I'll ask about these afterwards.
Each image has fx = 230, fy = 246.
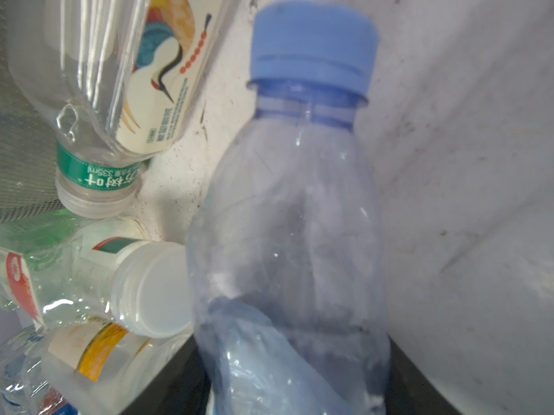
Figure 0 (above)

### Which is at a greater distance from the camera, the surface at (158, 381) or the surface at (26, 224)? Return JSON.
{"value": "surface at (26, 224)"}

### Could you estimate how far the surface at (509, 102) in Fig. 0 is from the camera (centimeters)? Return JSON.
{"value_cm": 5.9}

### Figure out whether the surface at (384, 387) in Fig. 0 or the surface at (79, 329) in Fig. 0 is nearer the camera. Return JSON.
{"value": "surface at (384, 387) in Fig. 0"}

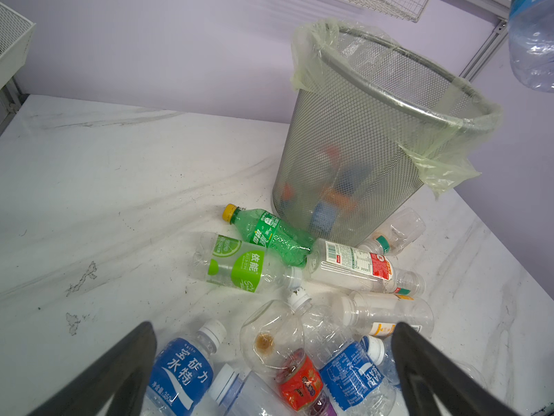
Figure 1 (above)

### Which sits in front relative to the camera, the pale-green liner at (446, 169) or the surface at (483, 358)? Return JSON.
{"value": "pale-green liner at (446, 169)"}

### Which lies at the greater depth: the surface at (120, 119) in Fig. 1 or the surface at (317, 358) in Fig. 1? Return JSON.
{"value": "surface at (120, 119) in Fig. 1"}

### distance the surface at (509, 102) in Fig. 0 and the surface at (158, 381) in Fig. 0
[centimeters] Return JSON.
{"value_cm": 12.0}

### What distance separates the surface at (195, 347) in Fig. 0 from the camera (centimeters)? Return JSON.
{"value_cm": 8.2}

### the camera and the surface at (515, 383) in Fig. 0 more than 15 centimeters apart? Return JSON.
{"value": false}

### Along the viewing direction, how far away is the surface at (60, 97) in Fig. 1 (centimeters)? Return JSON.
{"value_cm": 53.3}

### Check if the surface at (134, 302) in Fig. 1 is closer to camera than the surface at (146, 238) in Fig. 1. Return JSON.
{"value": true}

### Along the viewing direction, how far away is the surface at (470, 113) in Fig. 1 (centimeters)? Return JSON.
{"value_cm": 32.3}

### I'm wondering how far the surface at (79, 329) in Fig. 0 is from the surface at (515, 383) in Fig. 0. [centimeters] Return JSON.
{"value_cm": 22.5}

